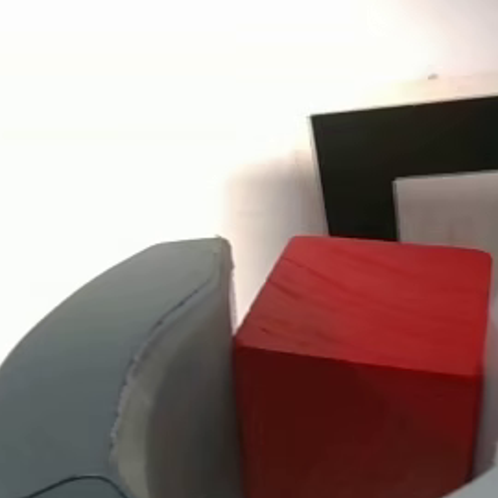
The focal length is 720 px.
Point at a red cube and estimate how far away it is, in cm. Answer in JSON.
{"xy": [360, 338], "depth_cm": 10.9}
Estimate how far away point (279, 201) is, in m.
0.184
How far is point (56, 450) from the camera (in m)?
0.079
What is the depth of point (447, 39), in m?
0.150
